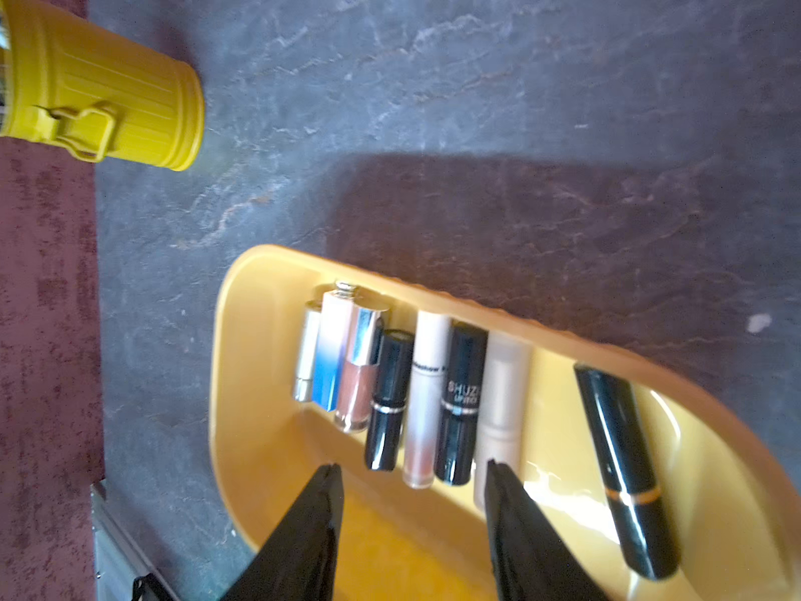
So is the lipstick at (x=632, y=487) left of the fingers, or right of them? Right
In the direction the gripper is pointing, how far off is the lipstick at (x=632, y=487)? 24 mm
